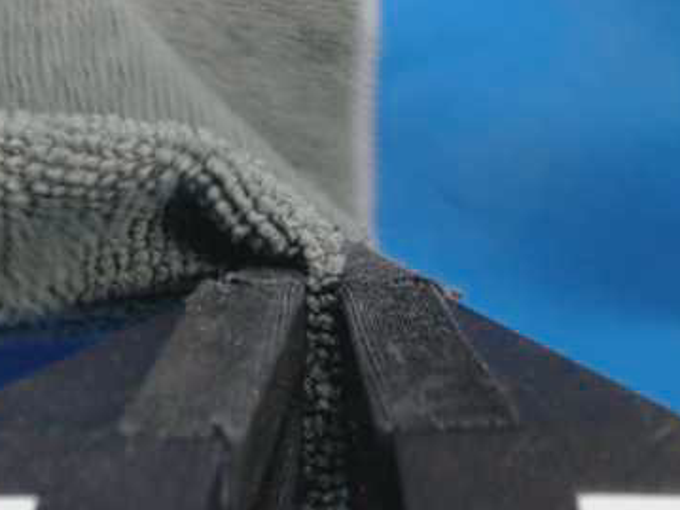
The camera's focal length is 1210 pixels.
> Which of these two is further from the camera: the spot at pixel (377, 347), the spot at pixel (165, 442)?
I'd go with the spot at pixel (377, 347).
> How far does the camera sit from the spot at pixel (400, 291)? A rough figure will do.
Looks like 14 cm.
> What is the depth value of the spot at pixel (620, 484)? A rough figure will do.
I'd estimate 9 cm.
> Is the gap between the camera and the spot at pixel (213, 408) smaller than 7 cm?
No.
